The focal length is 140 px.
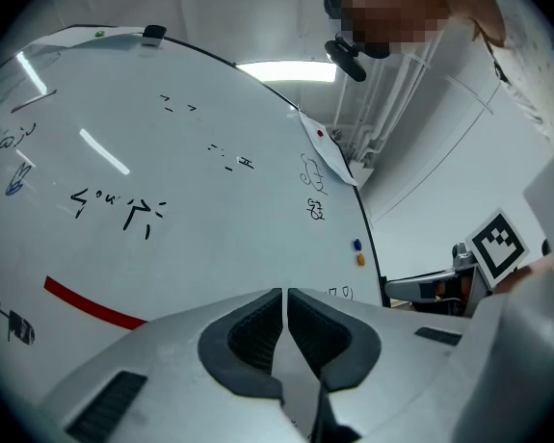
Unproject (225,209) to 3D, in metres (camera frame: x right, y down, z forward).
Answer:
(-0.055, -0.013, 0.153)

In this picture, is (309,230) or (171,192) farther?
(309,230)

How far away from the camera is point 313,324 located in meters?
0.076

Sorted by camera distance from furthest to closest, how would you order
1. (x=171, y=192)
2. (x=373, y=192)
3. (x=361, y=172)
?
(x=373, y=192) → (x=361, y=172) → (x=171, y=192)

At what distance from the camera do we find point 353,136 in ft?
6.687

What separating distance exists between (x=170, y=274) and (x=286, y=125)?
383 mm

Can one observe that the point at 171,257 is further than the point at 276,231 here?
No

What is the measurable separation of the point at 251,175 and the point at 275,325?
17.5 cm

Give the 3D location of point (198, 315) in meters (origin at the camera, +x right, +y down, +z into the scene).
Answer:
(-0.043, 0.052, 0.067)

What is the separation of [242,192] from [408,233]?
8.489ft

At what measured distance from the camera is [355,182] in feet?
1.591

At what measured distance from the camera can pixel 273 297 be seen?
9.5 cm

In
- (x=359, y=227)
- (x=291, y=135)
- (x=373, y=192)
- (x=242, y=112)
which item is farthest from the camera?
(x=373, y=192)

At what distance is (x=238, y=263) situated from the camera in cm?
14.1

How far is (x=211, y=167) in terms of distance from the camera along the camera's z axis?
6.25 inches

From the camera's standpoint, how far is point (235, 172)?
0.586ft

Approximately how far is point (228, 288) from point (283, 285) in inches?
2.60

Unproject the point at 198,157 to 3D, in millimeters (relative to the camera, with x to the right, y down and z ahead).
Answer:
(-93, -75, 152)

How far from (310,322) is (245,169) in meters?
0.187

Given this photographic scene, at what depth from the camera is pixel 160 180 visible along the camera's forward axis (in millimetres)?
117

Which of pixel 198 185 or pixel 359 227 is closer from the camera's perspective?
pixel 198 185

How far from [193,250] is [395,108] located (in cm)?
227.3

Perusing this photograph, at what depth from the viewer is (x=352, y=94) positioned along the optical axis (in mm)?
1632
